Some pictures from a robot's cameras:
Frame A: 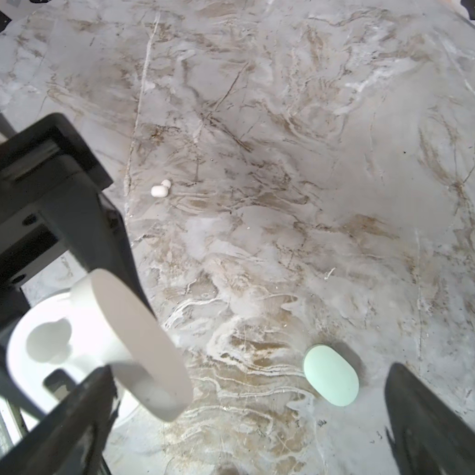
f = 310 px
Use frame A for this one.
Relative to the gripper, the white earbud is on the left.
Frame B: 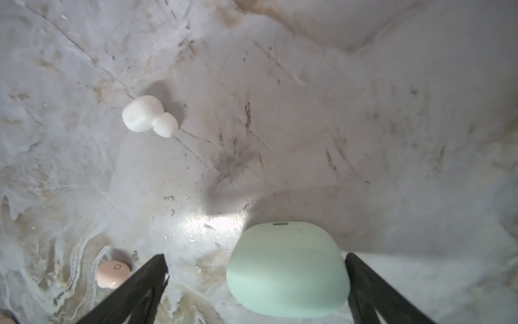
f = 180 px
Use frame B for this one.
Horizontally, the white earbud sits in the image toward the left.
